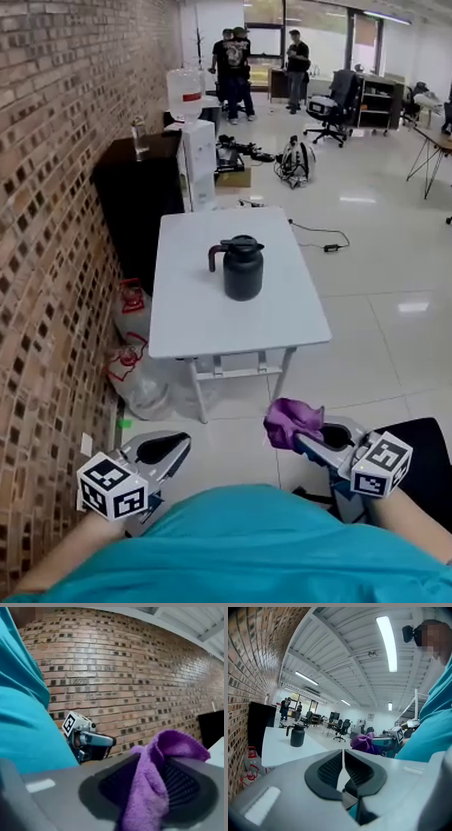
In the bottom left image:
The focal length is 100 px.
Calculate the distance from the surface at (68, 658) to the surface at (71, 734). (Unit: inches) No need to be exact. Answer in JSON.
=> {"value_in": 30}
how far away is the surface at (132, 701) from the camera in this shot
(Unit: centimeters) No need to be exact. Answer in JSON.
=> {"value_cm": 85}
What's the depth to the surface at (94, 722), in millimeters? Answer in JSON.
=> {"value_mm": 787}
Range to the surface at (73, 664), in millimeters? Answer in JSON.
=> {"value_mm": 797}
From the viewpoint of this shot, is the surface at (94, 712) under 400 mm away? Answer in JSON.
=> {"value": false}
